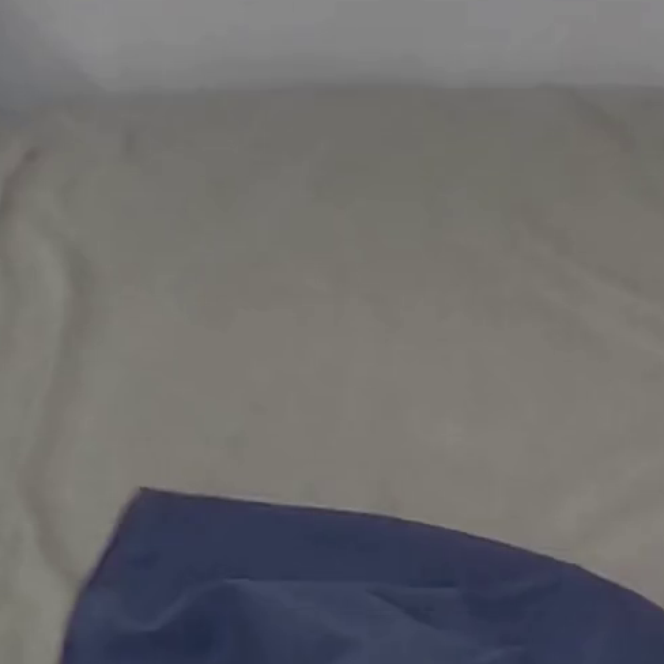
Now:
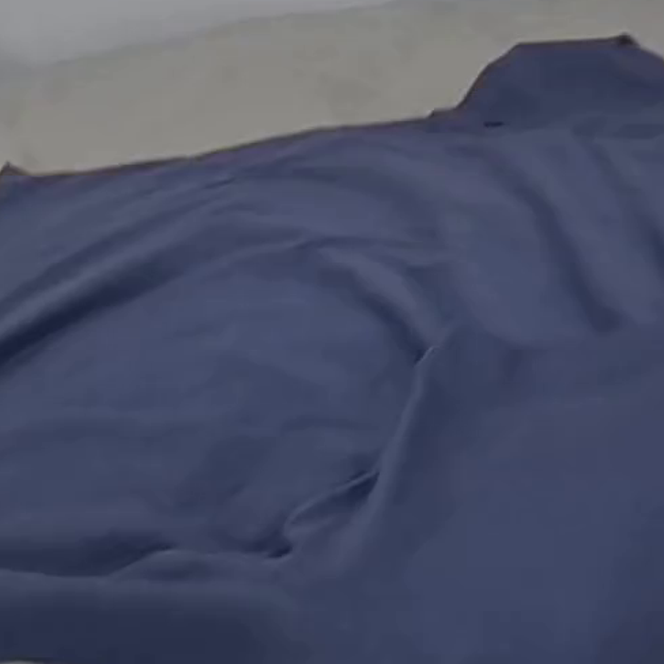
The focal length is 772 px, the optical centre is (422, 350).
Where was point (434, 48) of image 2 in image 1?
[609, 198]
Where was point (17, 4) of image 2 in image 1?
[98, 21]
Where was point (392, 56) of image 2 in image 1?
[555, 202]
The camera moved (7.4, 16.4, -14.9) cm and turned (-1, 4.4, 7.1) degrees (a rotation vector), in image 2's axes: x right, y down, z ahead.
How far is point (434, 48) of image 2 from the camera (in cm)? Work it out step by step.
In image 1: (609, 198)
Lens distortion: too large to triangulate
Depth ≈ 75.6 cm
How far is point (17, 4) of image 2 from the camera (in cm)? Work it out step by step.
In image 1: (98, 21)
Lens distortion: too large to triangulate
Depth ≈ 127.5 cm
